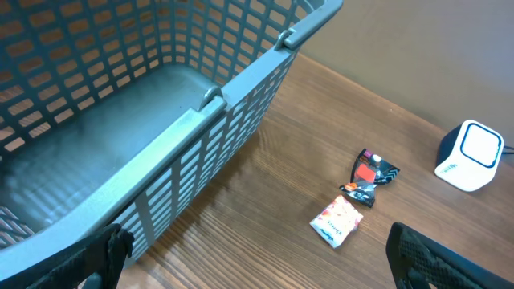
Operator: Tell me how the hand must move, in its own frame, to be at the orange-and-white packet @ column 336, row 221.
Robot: right by 124 mm, then down by 217 mm, then forward by 244 mm
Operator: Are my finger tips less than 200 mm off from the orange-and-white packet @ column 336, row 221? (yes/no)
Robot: no
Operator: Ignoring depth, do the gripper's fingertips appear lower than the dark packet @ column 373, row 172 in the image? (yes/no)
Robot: yes
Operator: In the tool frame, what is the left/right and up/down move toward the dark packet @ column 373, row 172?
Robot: right by 216 mm, then down by 187 mm
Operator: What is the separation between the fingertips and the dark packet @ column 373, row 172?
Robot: 445 mm
